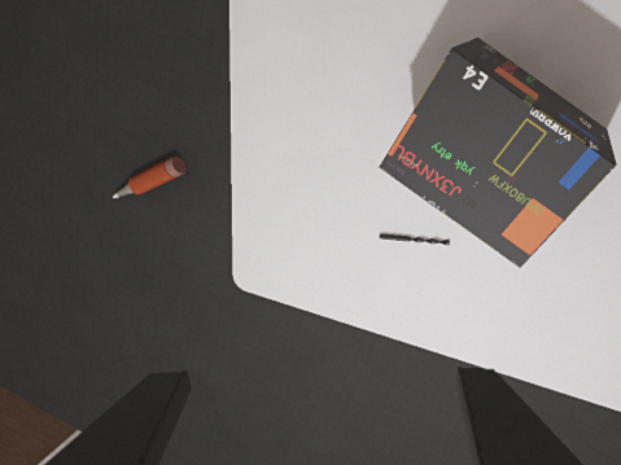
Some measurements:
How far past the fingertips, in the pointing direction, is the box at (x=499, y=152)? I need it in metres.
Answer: 0.198 m
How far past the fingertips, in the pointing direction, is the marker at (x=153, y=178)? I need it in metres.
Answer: 0.367 m
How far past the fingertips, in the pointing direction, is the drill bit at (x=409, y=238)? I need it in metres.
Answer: 0.298 m
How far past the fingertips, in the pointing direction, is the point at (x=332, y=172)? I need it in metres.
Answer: 0.327 m
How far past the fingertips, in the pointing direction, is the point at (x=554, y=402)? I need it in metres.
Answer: 0.253 m
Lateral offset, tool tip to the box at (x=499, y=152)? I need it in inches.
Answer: 3.2 in right
